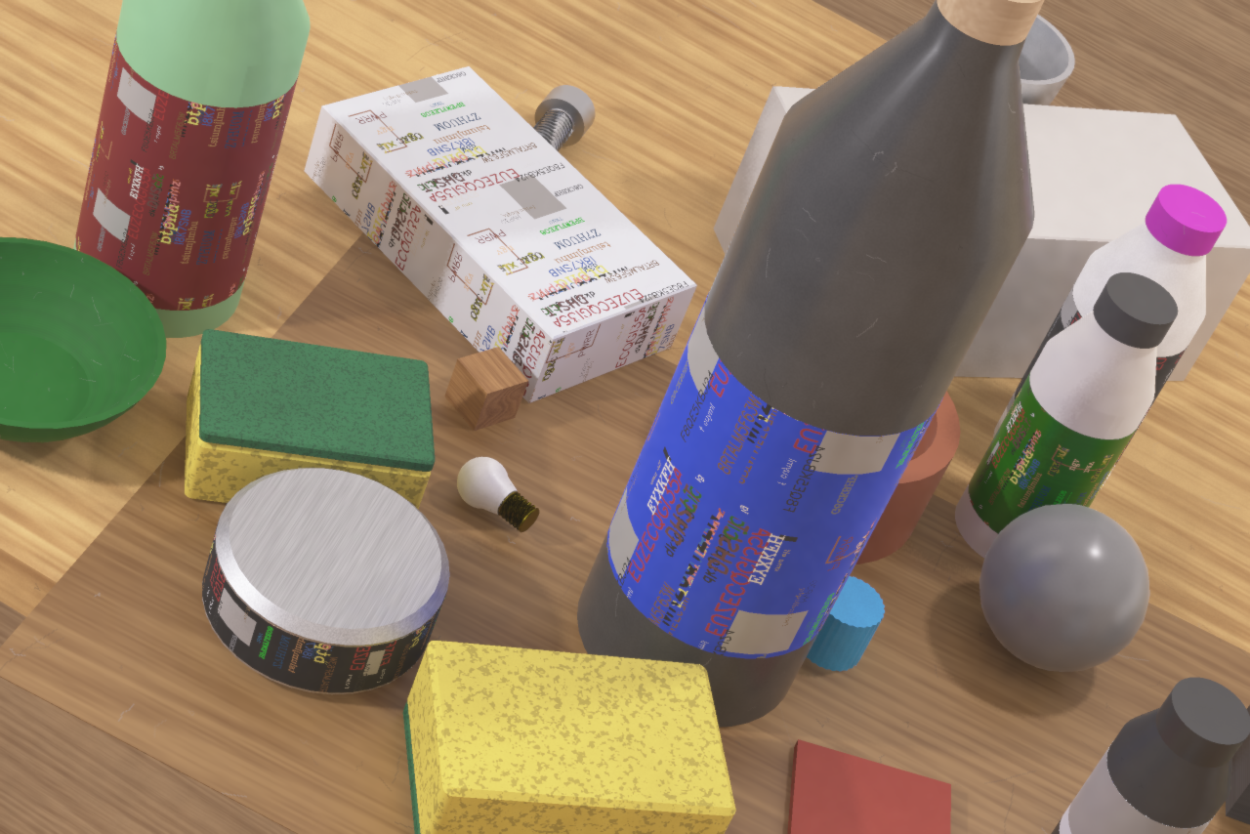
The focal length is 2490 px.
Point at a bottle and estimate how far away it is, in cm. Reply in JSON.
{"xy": [1164, 767], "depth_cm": 87.2}
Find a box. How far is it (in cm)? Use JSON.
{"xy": [498, 229], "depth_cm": 104.1}
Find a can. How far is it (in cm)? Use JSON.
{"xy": [324, 580], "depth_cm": 87.4}
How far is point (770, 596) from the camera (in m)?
0.878
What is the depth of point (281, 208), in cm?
107.0
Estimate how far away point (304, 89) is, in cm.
113.5
